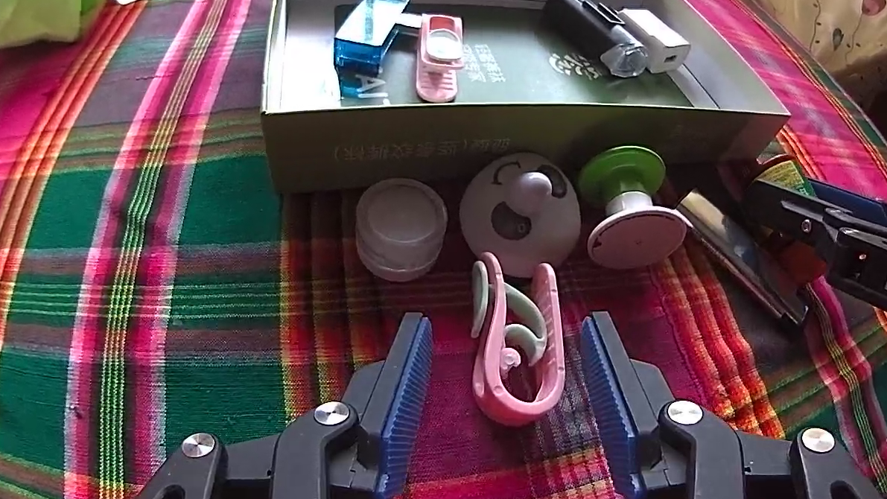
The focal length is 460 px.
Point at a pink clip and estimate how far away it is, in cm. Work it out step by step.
Position in the image: (502, 344)
Edges: (479, 339), (562, 339)
Span in the image = 562 - 479 = 83 px
Actual span ~ 2.2 cm
Distance = focal length * actual span / span in the image = 460 * 2.2 / 83 = 12.2 cm
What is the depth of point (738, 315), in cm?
15.9
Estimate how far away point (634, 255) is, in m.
0.153
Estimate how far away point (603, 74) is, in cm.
23.6
